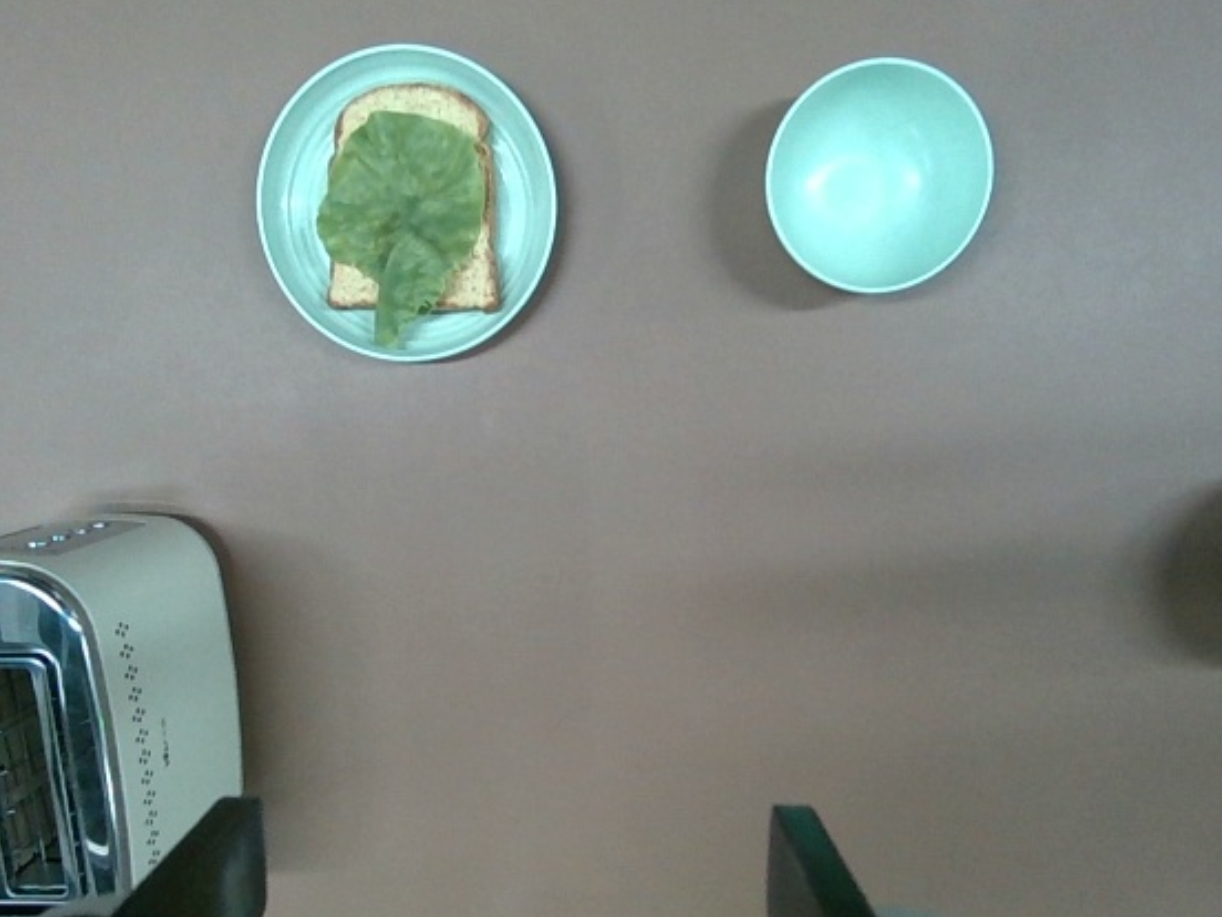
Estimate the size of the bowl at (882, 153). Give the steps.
True size: about 13.4 cm
Opposite edges: (879, 58), (879, 291)
Apparent size = 291 - 58 = 233 px
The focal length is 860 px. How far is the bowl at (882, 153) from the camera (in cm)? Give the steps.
Distance from the camera = focal length * true size / apparent size = 860 * 13.4 / 233 = 49.5 cm
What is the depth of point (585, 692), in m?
0.639
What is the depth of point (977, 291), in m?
0.572
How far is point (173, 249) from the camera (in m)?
0.597
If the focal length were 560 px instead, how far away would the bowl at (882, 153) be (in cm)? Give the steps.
Distance from the camera = focal length * true size / apparent size = 560 * 13.4 / 233 = 32.2 cm
